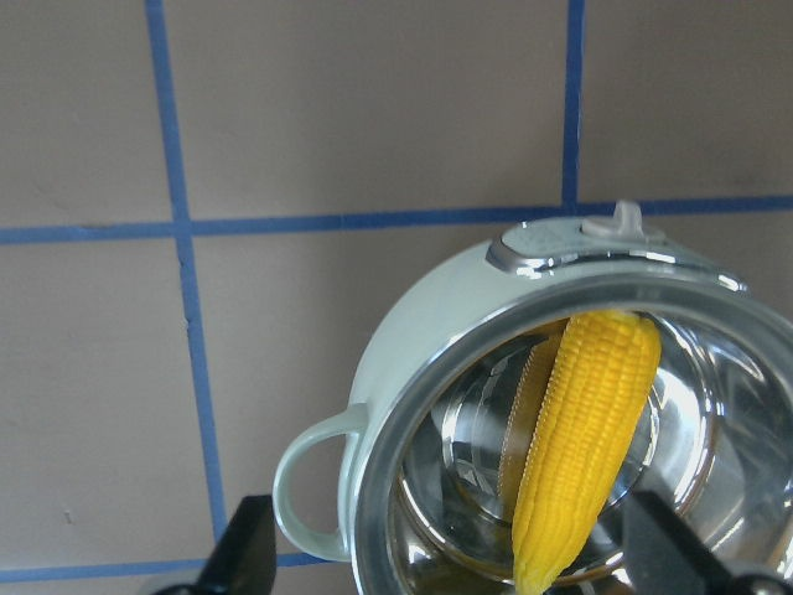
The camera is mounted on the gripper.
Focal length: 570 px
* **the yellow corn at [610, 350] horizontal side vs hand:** right
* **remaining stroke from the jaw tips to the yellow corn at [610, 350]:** 4.9 inches
